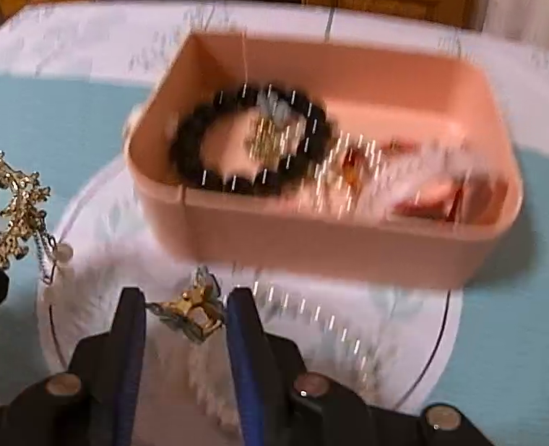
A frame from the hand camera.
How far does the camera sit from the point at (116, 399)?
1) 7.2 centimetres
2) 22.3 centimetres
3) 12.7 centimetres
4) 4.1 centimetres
1
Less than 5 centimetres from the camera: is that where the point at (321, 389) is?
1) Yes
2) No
2
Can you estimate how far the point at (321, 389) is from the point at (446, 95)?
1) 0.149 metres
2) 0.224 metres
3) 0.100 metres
2
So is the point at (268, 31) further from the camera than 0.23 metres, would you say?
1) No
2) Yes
2
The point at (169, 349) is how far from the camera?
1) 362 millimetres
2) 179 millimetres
2
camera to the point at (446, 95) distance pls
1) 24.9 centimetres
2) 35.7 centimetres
1
